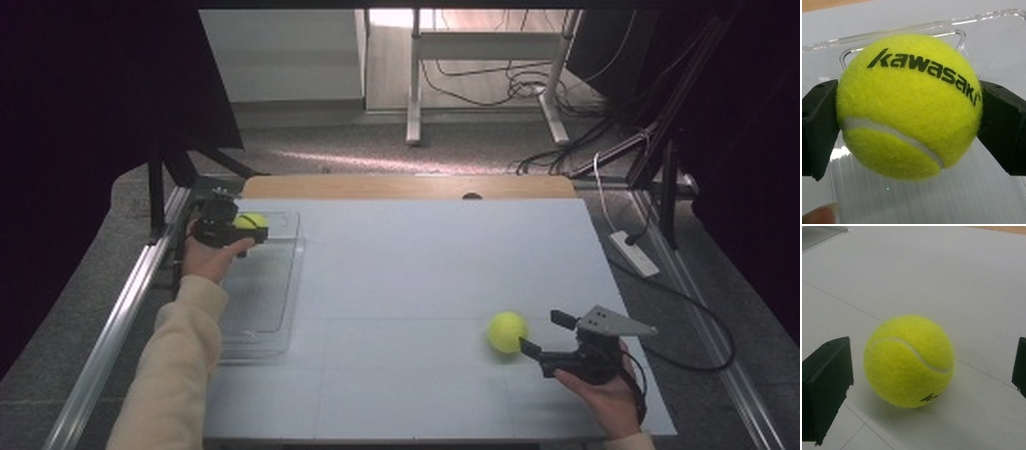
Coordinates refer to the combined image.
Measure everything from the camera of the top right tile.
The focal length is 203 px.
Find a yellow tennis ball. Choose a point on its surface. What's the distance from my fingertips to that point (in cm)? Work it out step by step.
Where the fingertips would meet: pixel (902, 103), depth ≈ 10.8 cm
Yellow tennis ball: pixel (909, 106), depth ≈ 7.6 cm
Ahead = object depth - fingertip depth = 7.6 - 10.8 = -3.2 cm
Right of the fingertips ≈ 0.1 cm
Down from the fingertips ≈ 0.2 cm
Total distance = √(ahead² + right² + down²) = √((-3.2)² + 0.1² + 0.2²) = 3.2 cm
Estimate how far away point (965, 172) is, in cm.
16.0
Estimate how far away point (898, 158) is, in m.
0.08
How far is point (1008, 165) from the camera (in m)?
0.08
